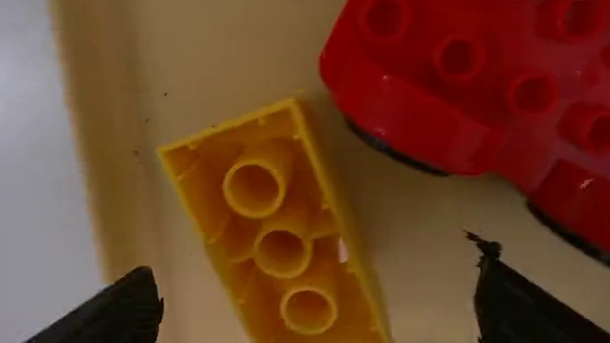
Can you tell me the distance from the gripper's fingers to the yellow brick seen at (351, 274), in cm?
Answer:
approx 1.1 centimetres
